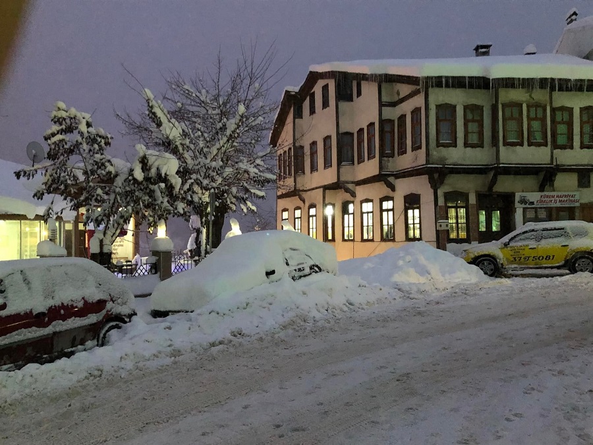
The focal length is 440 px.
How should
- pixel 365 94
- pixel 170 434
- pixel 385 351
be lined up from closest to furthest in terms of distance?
pixel 170 434
pixel 385 351
pixel 365 94

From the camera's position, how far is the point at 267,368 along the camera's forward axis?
19.8ft

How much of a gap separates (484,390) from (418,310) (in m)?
5.05

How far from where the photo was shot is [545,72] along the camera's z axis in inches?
795

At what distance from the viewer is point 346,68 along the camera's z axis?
24562 millimetres

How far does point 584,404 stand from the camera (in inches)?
182

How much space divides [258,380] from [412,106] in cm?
1862

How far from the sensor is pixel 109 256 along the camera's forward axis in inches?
614

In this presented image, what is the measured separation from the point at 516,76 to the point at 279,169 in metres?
16.7

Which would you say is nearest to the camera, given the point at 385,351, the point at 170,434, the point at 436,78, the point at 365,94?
the point at 170,434

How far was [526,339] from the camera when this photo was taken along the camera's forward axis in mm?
7289

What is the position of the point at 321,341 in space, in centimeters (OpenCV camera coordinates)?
(41, 200, 741)

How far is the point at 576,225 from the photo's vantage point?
15.9 metres

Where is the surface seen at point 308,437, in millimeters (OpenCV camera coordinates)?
(106, 1968, 4055)

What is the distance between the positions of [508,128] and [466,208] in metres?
4.16

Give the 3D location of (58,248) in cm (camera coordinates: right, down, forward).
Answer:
(-695, 75, 1295)

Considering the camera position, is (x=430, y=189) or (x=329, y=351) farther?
(x=430, y=189)

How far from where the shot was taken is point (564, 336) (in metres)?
7.48

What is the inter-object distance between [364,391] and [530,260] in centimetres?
1329

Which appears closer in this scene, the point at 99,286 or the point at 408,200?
the point at 99,286

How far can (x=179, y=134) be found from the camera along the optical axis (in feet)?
51.9

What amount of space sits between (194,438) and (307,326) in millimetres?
4585

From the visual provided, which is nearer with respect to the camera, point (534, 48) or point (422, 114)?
point (422, 114)
